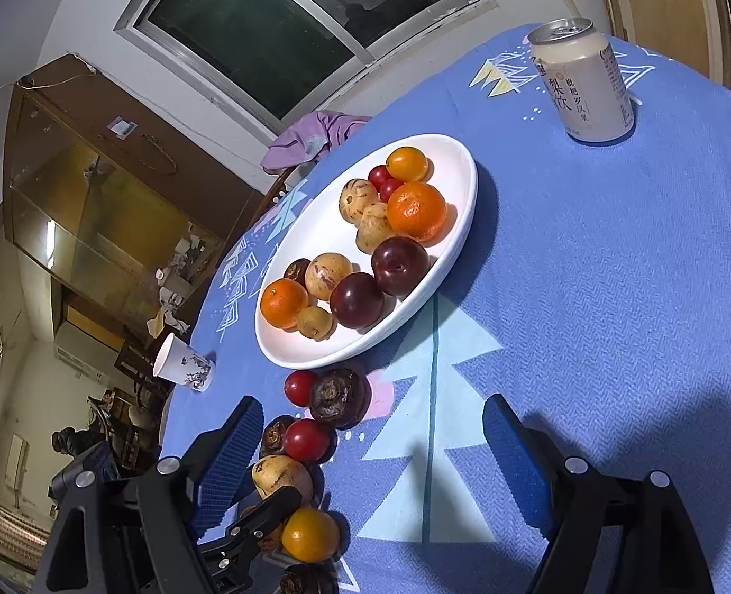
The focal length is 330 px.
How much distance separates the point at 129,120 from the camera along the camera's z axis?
0.99 metres

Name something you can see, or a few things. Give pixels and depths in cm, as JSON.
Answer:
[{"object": "white plate", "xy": [456, 247], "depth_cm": 18.8}, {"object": "big yellow pear", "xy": [280, 476], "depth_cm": 18.6}, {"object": "paper cup", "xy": [182, 364], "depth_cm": 41.2}, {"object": "drink can", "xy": [586, 84], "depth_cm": 14.4}]

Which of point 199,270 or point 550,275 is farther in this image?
point 199,270

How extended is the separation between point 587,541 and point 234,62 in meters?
1.72

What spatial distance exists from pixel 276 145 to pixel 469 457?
4.053 feet

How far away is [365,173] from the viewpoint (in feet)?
1.18

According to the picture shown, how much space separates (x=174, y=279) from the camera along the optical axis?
1319mm

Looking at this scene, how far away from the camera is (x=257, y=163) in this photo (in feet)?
4.63

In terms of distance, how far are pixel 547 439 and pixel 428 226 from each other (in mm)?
176

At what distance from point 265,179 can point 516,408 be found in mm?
1588

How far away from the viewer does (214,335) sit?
1.752ft

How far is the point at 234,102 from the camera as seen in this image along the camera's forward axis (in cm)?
124.8

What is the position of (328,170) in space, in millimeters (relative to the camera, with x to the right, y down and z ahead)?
(-62, -213, 515)

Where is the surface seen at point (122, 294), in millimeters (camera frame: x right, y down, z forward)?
(-1499, -33, 1604)

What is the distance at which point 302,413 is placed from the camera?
10.12 inches

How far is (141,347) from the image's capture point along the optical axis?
166.7cm

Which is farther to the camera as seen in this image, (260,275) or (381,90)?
(381,90)

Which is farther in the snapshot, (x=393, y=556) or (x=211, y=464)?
(x=393, y=556)
